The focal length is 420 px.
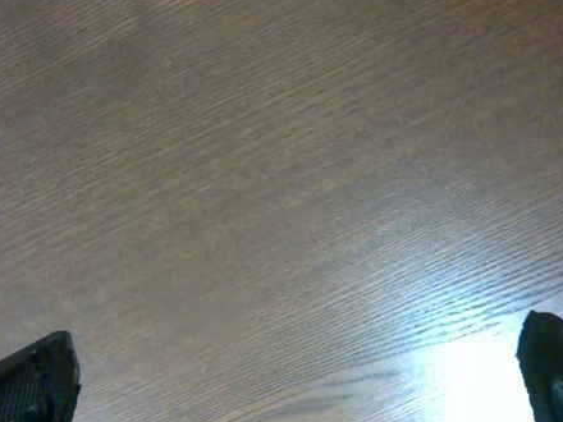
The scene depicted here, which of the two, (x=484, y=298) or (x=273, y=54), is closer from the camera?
(x=273, y=54)

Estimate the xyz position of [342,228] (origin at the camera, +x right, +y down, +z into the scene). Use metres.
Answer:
(0.039, 0.011, 0.268)

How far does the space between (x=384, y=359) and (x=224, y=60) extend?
220 millimetres

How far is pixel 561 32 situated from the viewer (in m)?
0.263

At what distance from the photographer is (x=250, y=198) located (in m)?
0.263

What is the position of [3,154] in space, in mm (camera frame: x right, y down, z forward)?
(-172, -35, 252)

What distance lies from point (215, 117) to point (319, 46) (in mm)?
78

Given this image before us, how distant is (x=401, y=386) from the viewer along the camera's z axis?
28.2 cm

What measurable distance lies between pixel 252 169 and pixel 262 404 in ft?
0.513

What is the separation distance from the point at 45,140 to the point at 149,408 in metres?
0.185

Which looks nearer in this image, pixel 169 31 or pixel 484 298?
pixel 169 31

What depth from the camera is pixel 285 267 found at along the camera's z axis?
269 mm

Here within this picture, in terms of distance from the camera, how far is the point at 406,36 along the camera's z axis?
25.8cm

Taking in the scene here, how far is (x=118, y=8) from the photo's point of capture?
0.810ft

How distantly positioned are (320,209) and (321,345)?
91 mm

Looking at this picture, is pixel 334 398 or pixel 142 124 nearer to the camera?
pixel 142 124

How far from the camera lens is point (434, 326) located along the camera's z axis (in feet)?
0.914

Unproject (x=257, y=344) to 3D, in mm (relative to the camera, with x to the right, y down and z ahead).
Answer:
(-16, 88, 274)

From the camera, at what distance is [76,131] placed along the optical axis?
25.3cm

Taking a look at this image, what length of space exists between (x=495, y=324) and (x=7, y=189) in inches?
12.94

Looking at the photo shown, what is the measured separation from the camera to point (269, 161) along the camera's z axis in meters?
0.262
